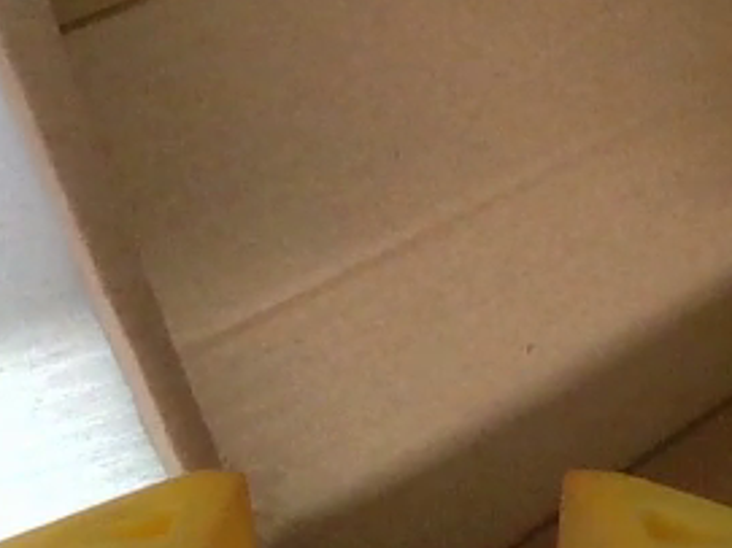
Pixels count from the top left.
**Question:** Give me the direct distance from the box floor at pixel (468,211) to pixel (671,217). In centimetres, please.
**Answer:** 3.4

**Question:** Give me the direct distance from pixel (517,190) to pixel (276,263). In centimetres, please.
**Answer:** 3.6

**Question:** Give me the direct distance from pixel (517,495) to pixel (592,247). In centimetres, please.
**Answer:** 3.8

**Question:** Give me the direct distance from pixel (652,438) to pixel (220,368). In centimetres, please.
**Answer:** 7.2

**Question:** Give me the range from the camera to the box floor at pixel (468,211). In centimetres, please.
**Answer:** 15.0

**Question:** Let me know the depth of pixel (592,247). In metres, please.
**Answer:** 0.157

